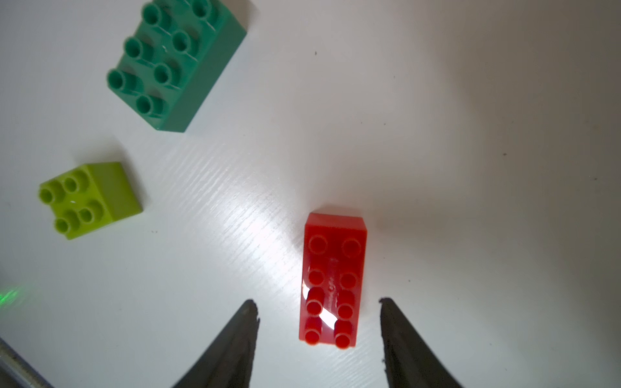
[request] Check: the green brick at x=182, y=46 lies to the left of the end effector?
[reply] Yes
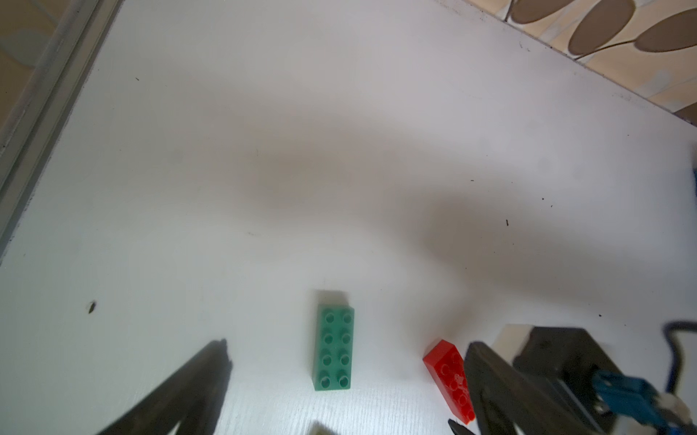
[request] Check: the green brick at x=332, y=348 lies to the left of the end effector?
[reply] Yes
